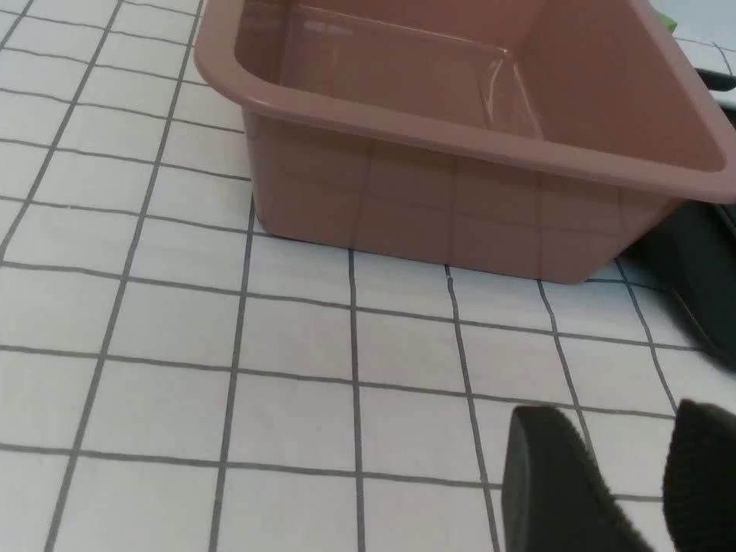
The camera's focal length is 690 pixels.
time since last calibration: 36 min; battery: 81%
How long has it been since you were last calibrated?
It has been 36 minutes since my last calibration.

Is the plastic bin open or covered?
Open, with no lid

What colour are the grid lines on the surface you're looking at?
The grid lines are dark grey.

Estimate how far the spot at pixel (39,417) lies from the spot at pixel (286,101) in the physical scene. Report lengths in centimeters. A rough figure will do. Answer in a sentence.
A straight line from the spot at pixel (286,101) to the spot at pixel (39,417) would be 14 cm long.

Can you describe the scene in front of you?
A reddish-brown plastic bin sits on a white surface marked with a grid of dark lines. Black gripper fingers reach in from the bottom right, and there is a dark object at the right edge. A small bit of something green shows behind the bin.

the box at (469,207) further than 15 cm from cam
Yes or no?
yes

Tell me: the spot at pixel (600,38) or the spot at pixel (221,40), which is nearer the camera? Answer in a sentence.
Looking at the spot at pixel (600,38) and the spot at pixel (221,40), the camera sits closer to the spot at pixel (221,40).

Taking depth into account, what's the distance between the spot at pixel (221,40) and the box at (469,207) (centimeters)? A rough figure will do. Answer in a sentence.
The 3D distance between the spot at pixel (221,40) and the box at (469,207) comes to 12 cm.

